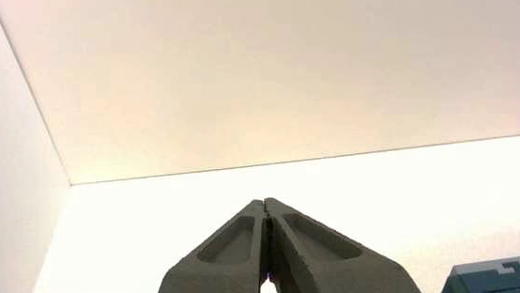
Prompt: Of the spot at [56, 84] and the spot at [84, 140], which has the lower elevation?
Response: It's the spot at [84, 140].

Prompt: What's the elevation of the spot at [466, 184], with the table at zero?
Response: Its height is 0.0 centimeters.

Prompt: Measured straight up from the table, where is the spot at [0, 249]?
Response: It's 8.4 centimeters up.

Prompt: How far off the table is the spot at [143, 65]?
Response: It's 18.9 centimeters up.

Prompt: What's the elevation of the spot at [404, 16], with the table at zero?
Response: Its height is 21.8 centimeters.

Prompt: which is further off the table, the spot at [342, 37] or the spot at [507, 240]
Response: The spot at [342, 37] is higher.

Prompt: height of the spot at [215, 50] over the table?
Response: Its height is 20.0 centimeters.

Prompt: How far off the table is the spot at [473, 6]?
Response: Its height is 22.0 centimeters.

